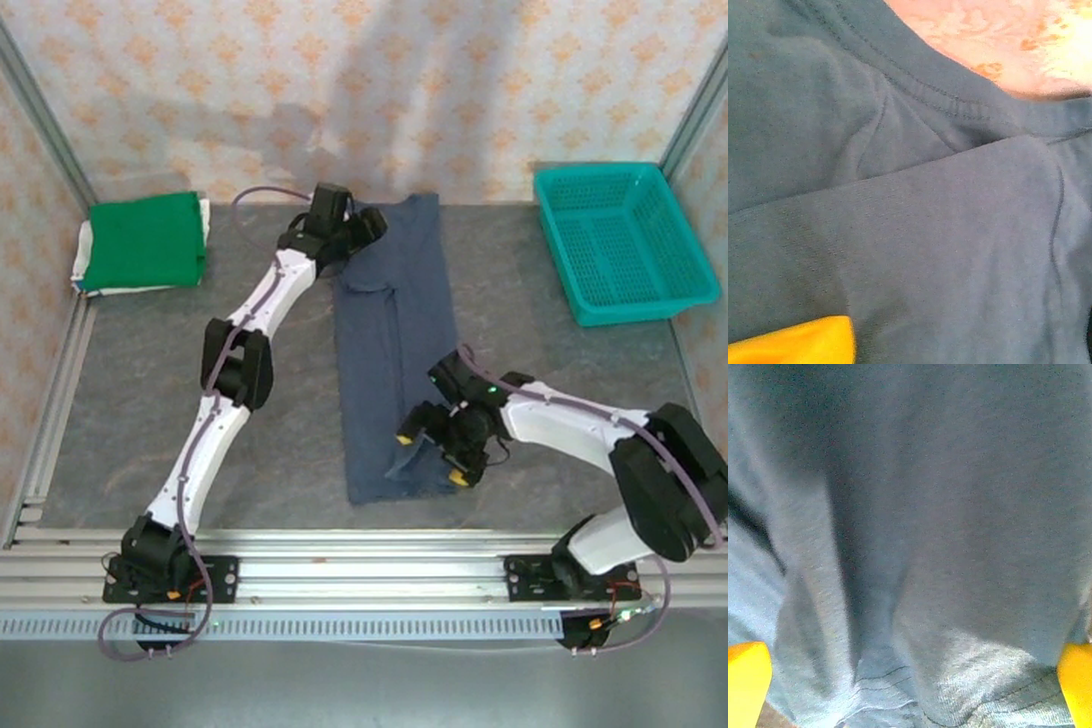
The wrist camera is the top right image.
the collar at pixel (951,98) left-right offset = Left: 7 mm.
measured depth of the collar at pixel (951,98) = 142 mm.
